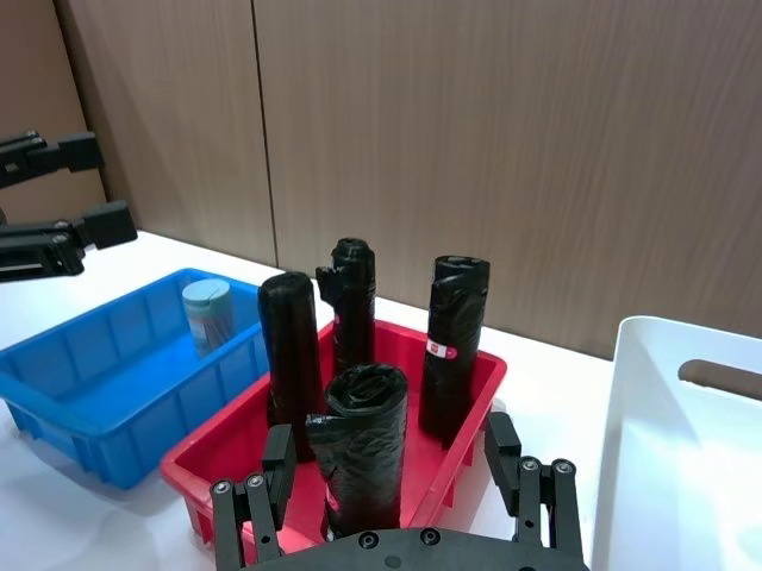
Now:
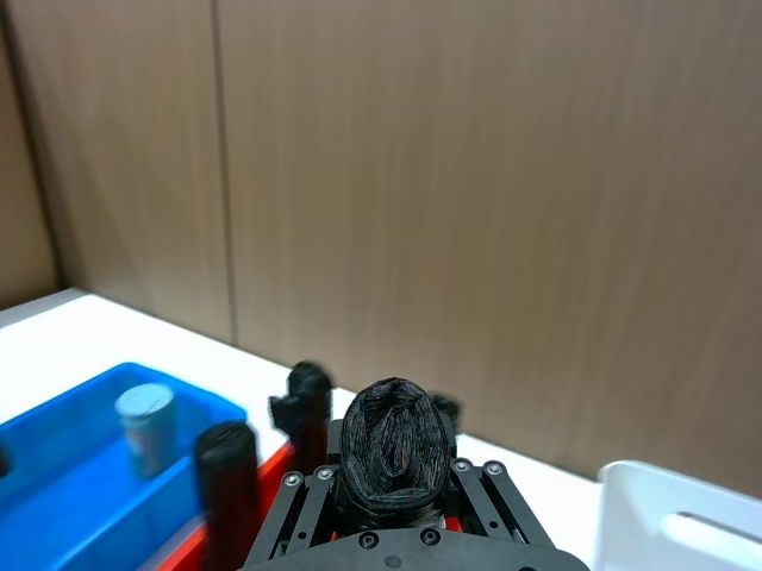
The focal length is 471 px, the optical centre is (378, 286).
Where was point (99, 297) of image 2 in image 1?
[149, 234]
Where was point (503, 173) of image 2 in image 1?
[523, 66]
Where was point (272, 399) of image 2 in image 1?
[318, 270]
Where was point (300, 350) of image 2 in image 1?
hidden
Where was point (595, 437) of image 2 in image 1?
[617, 319]
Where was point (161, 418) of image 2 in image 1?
[221, 305]
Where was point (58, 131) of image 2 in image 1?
[107, 75]
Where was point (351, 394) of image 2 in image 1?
[387, 302]
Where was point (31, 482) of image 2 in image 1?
[114, 364]
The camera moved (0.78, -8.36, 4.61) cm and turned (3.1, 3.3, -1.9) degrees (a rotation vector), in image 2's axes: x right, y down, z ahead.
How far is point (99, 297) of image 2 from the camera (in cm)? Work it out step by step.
Match in image 1: (149, 234)
Lens distortion: small
Without the rotation = (149, 234) rotated by (-3.1, -3.3, 1.9) degrees = (117, 250)
Parallax in y = 250 - 297 = -47 px
Pixels from centre = 250 - 286 = -36 px
Depth = (focal length * move down - pixels from centre * move ahead) / parallax = (471 * (-8.36) - (-36) * 4.61) / (-47) = (-3937.56 - (-165.96)) / (-47) = -3771.6 / (-47) = 80.2 cm
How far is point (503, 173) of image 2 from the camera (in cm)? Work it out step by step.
Match in image 1: (523, 66)
Lens distortion: small
Without the rotation = (523, 66) rotated by (-3.1, -3.3, 1.9) degrees = (497, 104)
Parallax in y = 104 - 173 = -69 px
Pixels from centre = 104 - 286 = -182 px
Depth = (focal length * move down - pixels from centre * move ahead) / parallax = (471 * (-8.36) - (-182) * 4.61) / (-69) = (-3937.56 - (-839.02)) / (-69) = -3098.54 / (-69) = 44.9 cm
